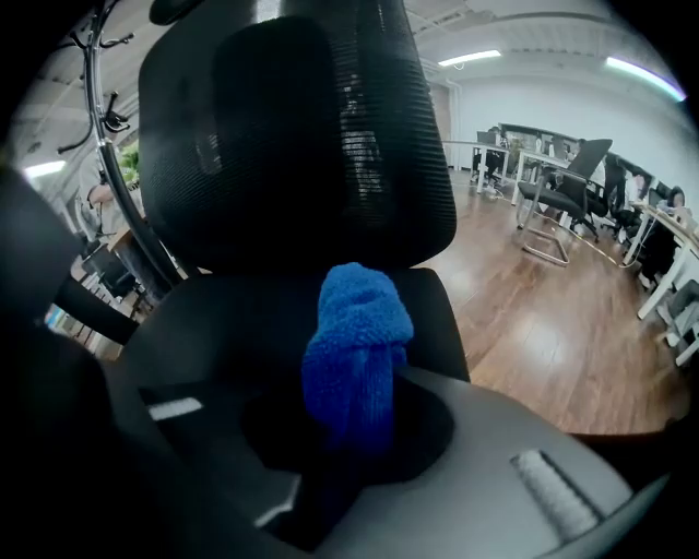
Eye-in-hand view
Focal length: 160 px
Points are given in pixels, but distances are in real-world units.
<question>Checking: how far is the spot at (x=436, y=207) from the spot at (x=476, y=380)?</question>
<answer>I'd say 701 mm.</answer>
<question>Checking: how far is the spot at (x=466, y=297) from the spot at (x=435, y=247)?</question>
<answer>I'd say 813 mm.</answer>
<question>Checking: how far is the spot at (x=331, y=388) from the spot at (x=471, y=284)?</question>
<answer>I'd say 1038 mm.</answer>
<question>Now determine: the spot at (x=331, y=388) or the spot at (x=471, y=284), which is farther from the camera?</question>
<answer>The spot at (x=471, y=284) is further away.</answer>
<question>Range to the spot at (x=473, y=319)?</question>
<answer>The depth is 678 mm.</answer>
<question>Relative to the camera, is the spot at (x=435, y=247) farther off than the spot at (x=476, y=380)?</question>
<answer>Nope</answer>
